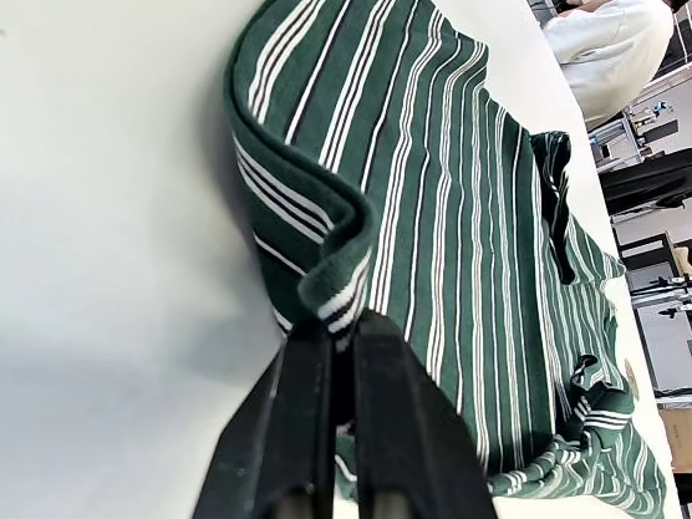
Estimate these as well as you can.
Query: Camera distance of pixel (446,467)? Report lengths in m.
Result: Roughly 0.054m.
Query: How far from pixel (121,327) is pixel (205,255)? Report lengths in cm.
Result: Around 3.0cm, point to point.
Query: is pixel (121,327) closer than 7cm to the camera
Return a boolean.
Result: false
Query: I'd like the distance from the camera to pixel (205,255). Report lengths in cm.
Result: The depth is 11.6cm.
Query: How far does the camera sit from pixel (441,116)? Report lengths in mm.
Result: The depth is 255mm.
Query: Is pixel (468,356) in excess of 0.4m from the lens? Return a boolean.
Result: false
